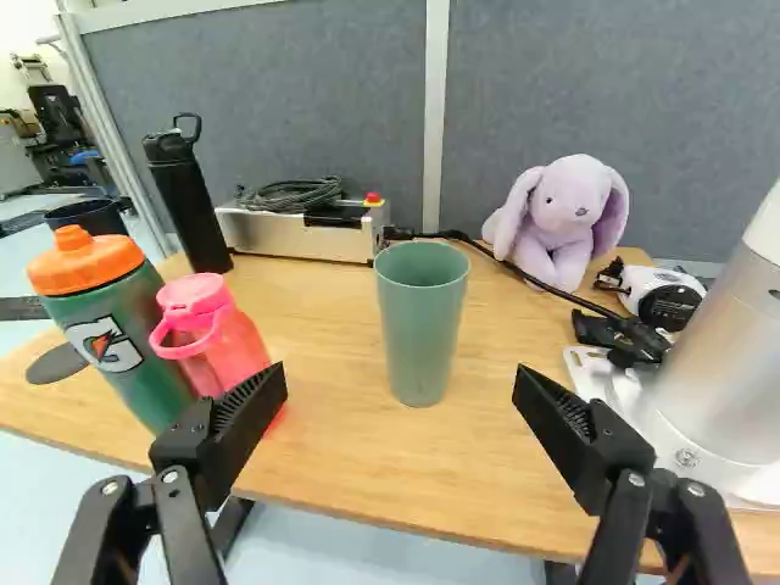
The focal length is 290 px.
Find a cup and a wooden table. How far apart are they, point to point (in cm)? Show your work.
Cup: at (422, 323), depth: about 24.4 cm
Wooden table: at (335, 421), depth: about 30.3 cm
Difference in the image plane: about 13.7 cm
Depth difference = 30.3 - 24.4 = 5.9 cm
Total distance = sqrt(difference in the image plane^2 + depth difference^2) = sqrt(13.7^2 + 5.9^2) = 14.9 cm
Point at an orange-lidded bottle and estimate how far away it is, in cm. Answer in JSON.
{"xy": [128, 323], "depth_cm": 21.0}
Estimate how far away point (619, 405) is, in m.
0.301
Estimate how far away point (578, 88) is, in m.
0.534
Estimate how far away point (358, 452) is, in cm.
27.7
